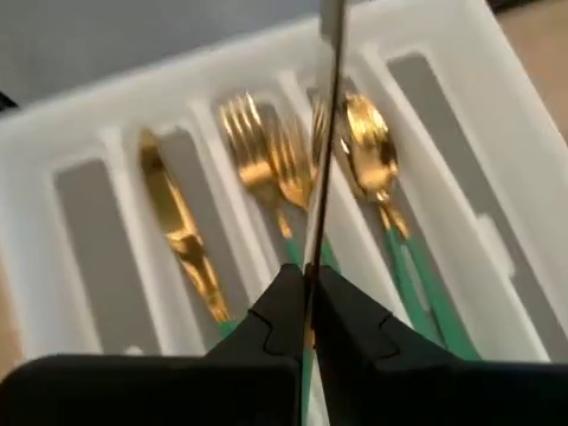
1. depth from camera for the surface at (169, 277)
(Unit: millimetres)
214mm.
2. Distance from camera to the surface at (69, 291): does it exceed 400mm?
No.
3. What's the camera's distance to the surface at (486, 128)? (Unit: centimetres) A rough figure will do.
26cm.
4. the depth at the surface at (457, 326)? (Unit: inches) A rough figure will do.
9in.
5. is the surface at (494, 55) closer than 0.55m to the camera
Yes.
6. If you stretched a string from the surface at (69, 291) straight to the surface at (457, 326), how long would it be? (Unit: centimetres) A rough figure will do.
23cm.
